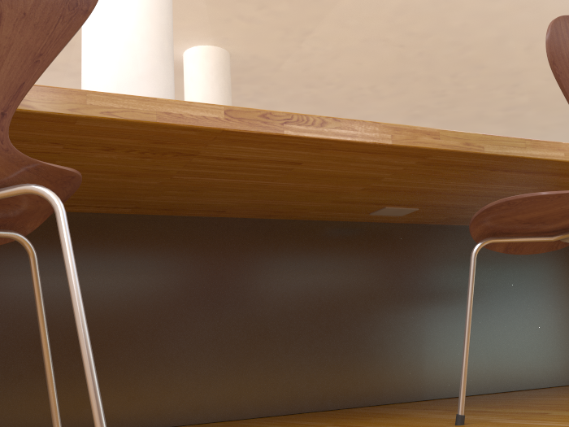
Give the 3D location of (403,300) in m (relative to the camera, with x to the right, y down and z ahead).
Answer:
(0.38, 0.27, 2.26)

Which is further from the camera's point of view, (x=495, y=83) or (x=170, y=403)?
(x=495, y=83)

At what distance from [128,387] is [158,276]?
295 mm

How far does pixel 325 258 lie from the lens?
2.18m

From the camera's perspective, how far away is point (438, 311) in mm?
2309

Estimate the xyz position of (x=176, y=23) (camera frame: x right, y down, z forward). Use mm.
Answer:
(-906, -1606, 6107)

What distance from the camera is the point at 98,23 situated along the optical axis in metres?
3.34

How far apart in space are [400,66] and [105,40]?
4.35 m

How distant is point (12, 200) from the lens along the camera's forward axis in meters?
0.93

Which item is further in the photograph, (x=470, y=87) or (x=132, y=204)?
(x=470, y=87)

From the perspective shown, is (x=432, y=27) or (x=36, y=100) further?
(x=432, y=27)

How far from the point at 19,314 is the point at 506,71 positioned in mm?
6480

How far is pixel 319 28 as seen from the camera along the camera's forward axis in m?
6.35

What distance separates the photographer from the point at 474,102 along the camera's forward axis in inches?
318

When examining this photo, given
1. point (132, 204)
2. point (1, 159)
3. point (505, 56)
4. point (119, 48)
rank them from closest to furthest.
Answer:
point (1, 159) → point (132, 204) → point (119, 48) → point (505, 56)

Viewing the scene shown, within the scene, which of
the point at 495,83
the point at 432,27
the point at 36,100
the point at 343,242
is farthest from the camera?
the point at 495,83

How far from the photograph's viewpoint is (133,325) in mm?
1905

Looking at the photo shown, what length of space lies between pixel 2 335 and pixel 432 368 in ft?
4.11

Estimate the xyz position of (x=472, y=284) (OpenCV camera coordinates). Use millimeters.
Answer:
(372, 140, 1410)

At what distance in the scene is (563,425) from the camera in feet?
3.99

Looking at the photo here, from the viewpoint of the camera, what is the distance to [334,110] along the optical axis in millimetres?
8130

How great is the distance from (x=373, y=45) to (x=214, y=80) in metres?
1.53

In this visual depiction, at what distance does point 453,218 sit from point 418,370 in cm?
49
